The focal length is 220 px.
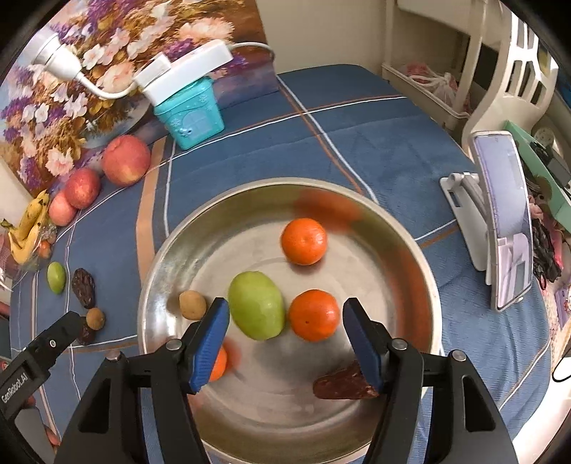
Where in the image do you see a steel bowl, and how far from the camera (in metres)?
(424, 271), 0.131 metres

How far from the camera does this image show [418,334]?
0.414 feet

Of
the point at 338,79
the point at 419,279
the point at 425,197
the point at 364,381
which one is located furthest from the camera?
the point at 338,79

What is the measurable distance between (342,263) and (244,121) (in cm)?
23.8

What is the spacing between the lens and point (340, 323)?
0.158 metres

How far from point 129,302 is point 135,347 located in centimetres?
4.9

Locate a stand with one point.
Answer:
(500,221)

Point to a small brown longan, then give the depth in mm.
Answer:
[192,304], 162 mm

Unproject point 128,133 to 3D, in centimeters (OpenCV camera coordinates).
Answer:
(-26.9, -19.2, 26.8)

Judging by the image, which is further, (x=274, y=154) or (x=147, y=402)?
(x=274, y=154)

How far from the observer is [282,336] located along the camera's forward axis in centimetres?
16.0

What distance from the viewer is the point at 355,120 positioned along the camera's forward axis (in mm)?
245

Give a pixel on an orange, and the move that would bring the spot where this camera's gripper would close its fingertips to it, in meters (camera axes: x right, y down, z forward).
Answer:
(314, 314), offset (0.018, 0.008, 0.005)

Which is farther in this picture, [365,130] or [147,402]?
[365,130]

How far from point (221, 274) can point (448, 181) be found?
0.847ft

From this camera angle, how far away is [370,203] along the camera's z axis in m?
0.158

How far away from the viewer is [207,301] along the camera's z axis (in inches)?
7.02

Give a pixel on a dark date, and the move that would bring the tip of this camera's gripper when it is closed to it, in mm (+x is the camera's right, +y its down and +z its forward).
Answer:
(344, 384), offset (38, 54, -12)

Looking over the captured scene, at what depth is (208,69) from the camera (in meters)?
0.188

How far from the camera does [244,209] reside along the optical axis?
0.616ft

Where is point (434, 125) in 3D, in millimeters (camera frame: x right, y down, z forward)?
(222, -178, 231)

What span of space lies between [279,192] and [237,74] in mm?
244

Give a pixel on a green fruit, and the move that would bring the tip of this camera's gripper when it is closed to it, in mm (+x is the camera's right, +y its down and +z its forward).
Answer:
[256, 309], offset (-19, 5, 7)
